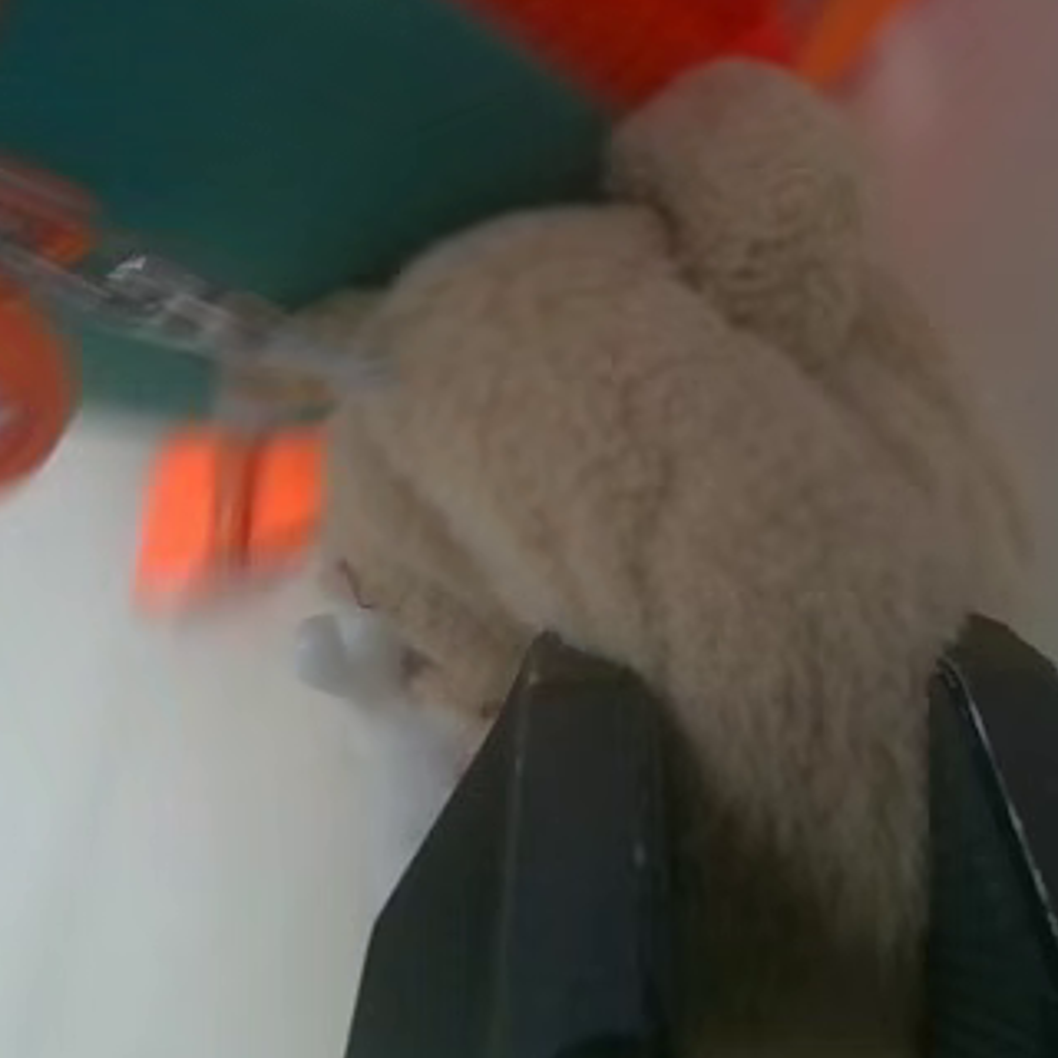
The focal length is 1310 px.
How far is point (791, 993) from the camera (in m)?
0.07
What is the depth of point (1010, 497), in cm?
10.2
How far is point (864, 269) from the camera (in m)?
0.10
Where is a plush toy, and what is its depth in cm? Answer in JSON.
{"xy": [695, 520], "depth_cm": 7.9}
